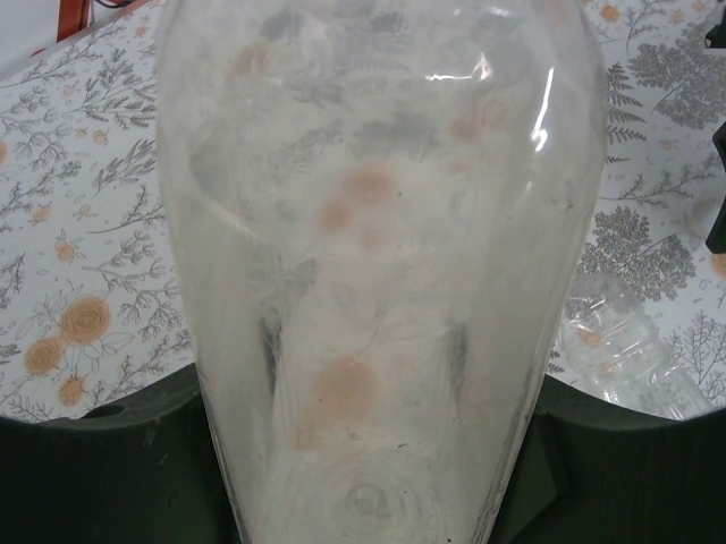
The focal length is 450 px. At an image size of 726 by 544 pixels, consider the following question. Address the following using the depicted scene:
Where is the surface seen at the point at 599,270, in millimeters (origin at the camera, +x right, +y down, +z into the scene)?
(200, -2, 366)

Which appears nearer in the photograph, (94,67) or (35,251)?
(35,251)

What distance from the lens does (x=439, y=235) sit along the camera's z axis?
0.29 m

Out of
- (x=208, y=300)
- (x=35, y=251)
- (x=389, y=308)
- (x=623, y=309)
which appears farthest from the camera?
(x=35, y=251)

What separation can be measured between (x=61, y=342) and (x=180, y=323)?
0.318ft

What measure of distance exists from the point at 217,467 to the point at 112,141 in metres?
0.42

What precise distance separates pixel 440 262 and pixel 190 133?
207 mm

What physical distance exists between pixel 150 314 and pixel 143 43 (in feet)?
0.95

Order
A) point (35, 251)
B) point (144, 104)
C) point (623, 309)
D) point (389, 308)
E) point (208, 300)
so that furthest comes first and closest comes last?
point (144, 104)
point (35, 251)
point (623, 309)
point (208, 300)
point (389, 308)

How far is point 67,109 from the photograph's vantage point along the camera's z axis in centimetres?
42.8

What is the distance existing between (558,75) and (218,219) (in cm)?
33.3

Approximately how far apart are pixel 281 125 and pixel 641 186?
31.6 centimetres

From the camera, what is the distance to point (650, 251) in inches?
14.60

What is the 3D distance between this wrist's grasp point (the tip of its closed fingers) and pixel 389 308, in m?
0.14

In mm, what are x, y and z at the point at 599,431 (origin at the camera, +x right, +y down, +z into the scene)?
(29, 19, 52)

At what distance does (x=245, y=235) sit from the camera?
0.31 meters

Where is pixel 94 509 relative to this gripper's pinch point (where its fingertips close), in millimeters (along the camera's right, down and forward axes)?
(-34, 10, -95)

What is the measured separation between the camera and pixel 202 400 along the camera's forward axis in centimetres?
8.6

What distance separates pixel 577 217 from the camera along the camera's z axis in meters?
0.38

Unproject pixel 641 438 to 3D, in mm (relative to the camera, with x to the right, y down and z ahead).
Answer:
(27, 16, 42)

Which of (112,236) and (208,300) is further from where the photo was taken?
(112,236)

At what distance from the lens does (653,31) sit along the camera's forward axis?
44.7cm

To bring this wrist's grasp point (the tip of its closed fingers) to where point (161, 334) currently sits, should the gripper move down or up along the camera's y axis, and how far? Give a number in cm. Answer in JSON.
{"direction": "down", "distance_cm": 3.1}

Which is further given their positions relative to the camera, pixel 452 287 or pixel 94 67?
pixel 94 67

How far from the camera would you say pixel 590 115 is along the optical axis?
0.41 metres

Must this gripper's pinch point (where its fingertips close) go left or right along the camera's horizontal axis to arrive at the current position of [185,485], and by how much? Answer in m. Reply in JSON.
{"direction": "left", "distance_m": 0.030}

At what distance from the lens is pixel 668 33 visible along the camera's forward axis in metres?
0.45
